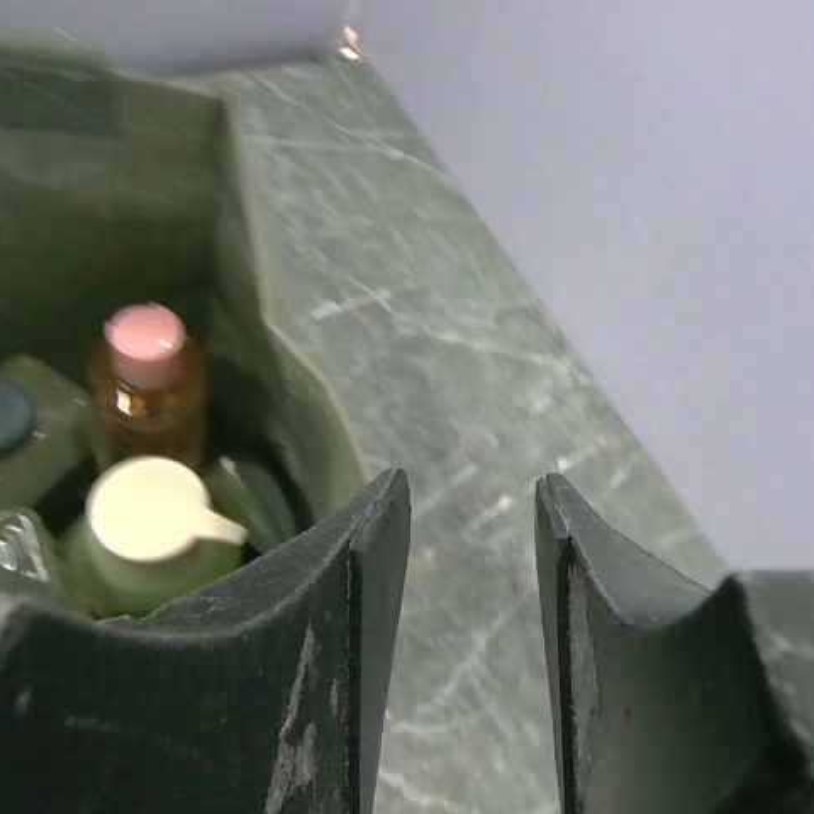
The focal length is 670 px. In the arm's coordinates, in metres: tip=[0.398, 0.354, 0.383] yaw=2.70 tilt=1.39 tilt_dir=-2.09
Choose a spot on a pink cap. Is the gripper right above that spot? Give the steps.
Pink cap: at (148, 338)
Where the gripper would land: (288, 666)
Gap right in the image ≈ -0.104 m
Gap up in the image ≈ 0.115 m
Image right, in the arm's axes = (cos(yaw), sin(yaw)) = (cos(2.70), sin(2.70)) = (-0.904, 0.427)
Image up, in the arm's axes = (-sin(yaw), cos(yaw)) = (-0.427, -0.904)
Move = gap right × image right + gap up × image up = -0.104 × (-0.904, 0.427) + 0.115 × (-0.427, -0.904) = (0.045, -0.148) m
Goal = tip + move = (0.398, 0.354) + (0.045, -0.148) = (0.443, 0.206) m
Length of the move = √(0.045² + (-0.148)²) = 0.155 m
Lined up (within 0.02 m)? 0.155 ≥ 0.02, so no
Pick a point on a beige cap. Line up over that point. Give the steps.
Beige cap: at (148, 507)
Where the gripper would land: (288, 666)
Gap right in the image ≈ -0.088 m
Gap up in the image ≈ 0.041 m
Image right, in the arm's axes = (cos(yaw), sin(yaw)) = (cos(2.70), sin(2.70)) = (-0.904, 0.427)
Image up, in the arm's axes = (-sin(yaw), cos(yaw)) = (-0.427, -0.904)
Move = gap right × image right + gap up × image up = -0.088 × (-0.904, 0.427) + 0.041 × (-0.427, -0.904) = (0.062, -0.075) m
Goal = tip + move = (0.398, 0.354) + (0.062, -0.075) = (0.460, 0.279) m
Length of the move = √(0.062² + (-0.075)²) = 0.097 m
Already lined up (within 0.02 m)? 0.097 ≥ 0.02, so no
